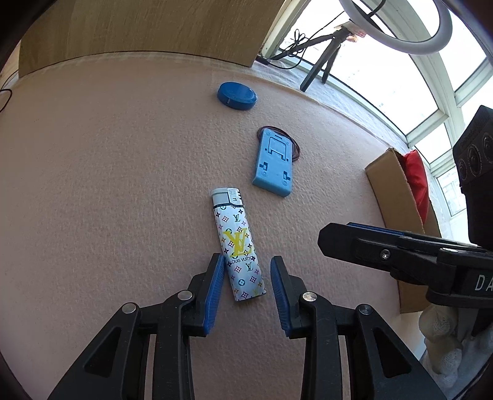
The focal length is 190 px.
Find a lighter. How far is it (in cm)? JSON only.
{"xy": [238, 242], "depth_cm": 12.5}
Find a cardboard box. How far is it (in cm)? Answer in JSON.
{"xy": [397, 197], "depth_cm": 21.3}
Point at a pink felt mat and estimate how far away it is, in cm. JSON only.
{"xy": [107, 184], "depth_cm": 11.2}
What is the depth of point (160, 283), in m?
0.10
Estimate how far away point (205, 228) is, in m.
0.13
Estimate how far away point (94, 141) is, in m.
0.12
